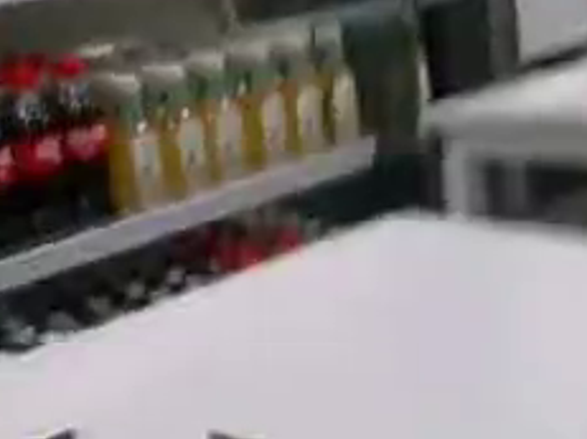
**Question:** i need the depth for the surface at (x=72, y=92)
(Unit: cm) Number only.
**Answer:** 111.5

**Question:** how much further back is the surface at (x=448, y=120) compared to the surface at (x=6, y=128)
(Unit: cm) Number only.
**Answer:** 21.4

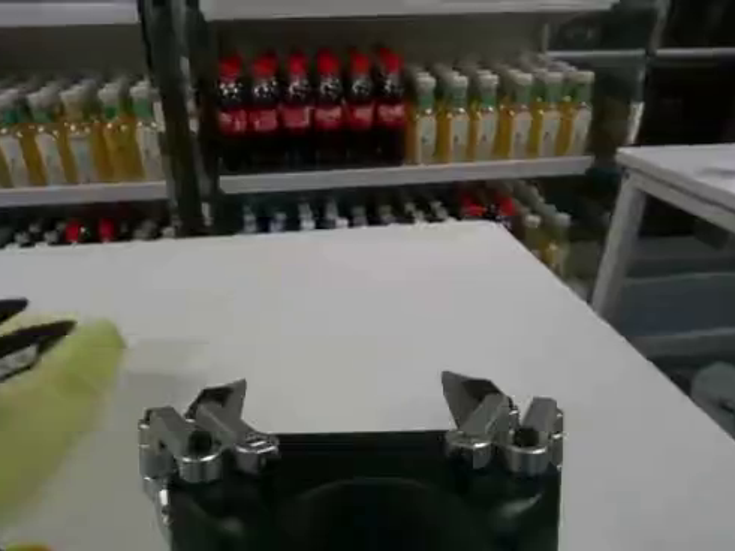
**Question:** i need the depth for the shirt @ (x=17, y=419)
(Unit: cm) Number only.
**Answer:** 32.3

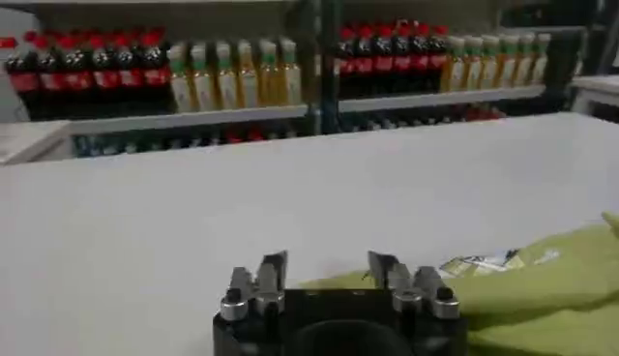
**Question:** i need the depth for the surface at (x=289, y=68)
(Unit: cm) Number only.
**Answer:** 107.5

